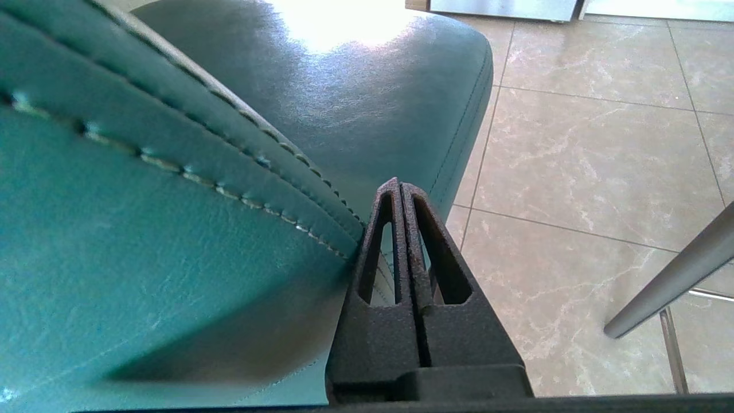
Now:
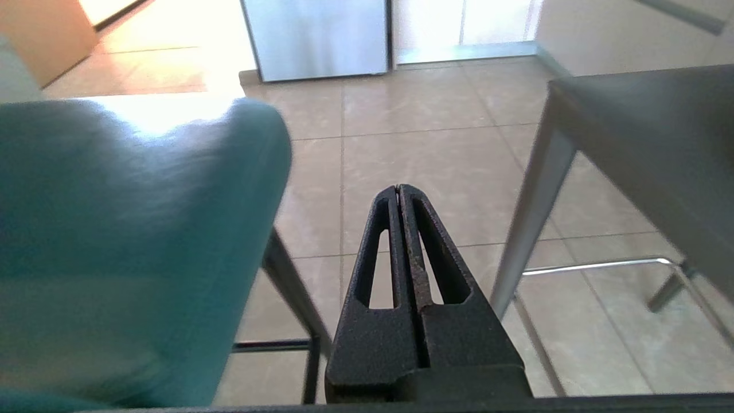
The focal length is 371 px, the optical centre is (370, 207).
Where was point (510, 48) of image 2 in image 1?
out of view
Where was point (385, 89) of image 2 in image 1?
[561, 41]
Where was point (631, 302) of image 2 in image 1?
out of view
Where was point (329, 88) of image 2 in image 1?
[497, 29]
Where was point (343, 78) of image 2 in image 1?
[516, 21]
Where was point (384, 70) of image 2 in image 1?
[567, 18]
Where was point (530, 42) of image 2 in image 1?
out of view
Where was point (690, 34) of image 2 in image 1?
out of view
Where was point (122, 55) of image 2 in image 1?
out of view
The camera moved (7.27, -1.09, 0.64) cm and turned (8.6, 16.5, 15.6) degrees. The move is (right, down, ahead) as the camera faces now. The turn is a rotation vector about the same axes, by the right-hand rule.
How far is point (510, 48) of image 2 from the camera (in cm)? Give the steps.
In image 1: out of view, so can't triangulate
Depth by eye ≈ 192.8 cm
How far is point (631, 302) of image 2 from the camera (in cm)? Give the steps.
In image 1: out of view, so can't triangulate
Depth by eye ≈ 87.2 cm
